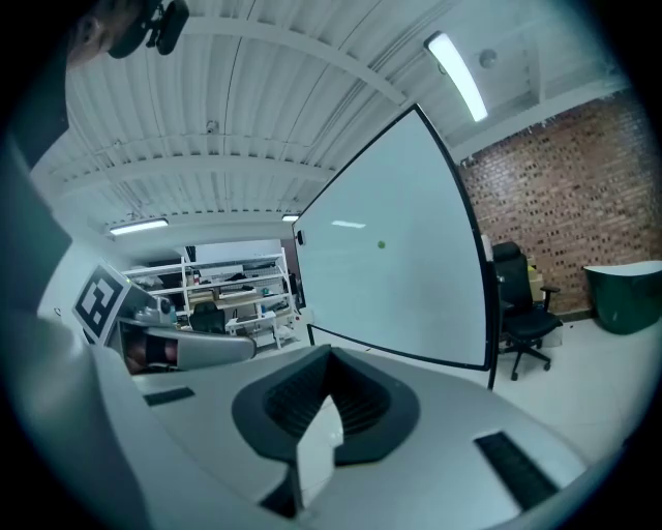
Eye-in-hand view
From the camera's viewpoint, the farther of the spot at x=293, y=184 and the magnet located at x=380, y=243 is the spot at x=293, y=184.
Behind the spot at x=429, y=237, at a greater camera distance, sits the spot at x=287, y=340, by two hundred sixty-eight centimetres.
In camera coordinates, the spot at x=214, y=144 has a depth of one hundred thirty-three centimetres.
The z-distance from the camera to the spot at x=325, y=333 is one hundred six centimetres.
